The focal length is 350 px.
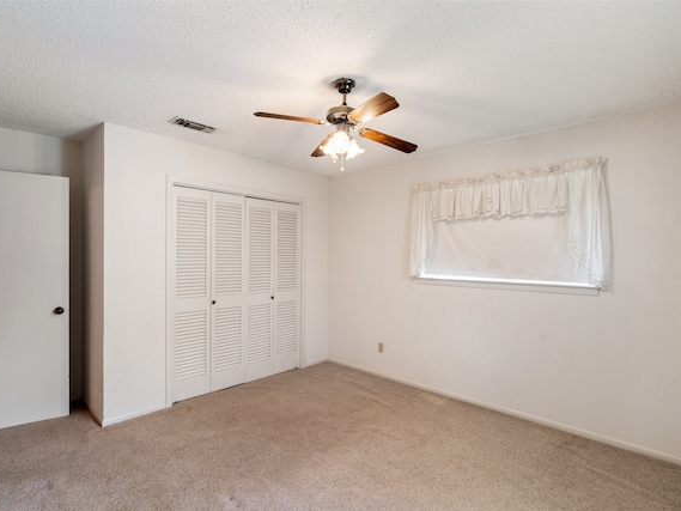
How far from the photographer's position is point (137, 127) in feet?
9.38

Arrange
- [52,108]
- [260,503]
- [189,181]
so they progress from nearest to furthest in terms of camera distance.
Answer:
[260,503]
[52,108]
[189,181]

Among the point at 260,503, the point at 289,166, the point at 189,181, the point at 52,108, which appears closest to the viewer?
the point at 260,503

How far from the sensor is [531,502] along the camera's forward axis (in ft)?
6.25

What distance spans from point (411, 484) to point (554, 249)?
205 cm

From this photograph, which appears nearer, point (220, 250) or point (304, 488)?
point (304, 488)

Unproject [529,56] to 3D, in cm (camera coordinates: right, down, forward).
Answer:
(99, -104, 178)

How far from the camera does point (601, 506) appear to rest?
187 cm

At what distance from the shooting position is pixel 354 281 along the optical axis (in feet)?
13.9

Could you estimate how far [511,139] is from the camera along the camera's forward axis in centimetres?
300

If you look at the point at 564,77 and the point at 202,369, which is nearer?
the point at 564,77

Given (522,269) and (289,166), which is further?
(289,166)

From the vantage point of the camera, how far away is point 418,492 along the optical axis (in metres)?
1.98

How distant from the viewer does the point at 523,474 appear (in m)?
2.15

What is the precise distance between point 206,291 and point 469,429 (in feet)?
8.68

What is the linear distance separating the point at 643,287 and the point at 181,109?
350 cm

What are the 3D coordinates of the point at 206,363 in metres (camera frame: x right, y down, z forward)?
(-1.31, 1.06, 3.42)

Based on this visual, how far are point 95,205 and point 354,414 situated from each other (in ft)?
9.23

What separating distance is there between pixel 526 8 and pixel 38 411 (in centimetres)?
418

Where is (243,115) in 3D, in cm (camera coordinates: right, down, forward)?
(-72, -104, 260)

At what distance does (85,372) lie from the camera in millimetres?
3174

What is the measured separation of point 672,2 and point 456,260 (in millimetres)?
2250

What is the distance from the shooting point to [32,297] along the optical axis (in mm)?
2821
